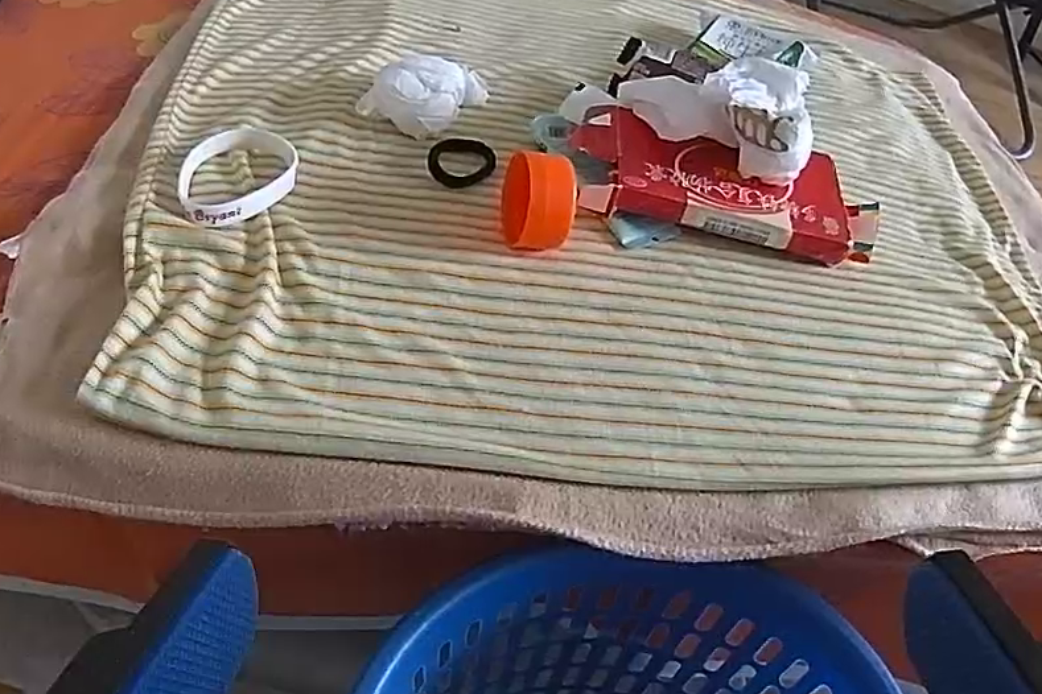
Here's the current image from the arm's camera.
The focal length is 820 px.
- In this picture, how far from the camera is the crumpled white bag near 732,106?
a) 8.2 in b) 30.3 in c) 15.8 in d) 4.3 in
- c
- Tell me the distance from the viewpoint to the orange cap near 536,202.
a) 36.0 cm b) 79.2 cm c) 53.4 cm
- a
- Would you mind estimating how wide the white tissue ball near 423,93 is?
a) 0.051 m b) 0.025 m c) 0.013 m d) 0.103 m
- a
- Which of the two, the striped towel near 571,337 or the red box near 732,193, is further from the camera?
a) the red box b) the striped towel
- a
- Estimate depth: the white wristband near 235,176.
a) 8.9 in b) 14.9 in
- b
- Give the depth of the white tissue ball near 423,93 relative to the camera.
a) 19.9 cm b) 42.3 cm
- b
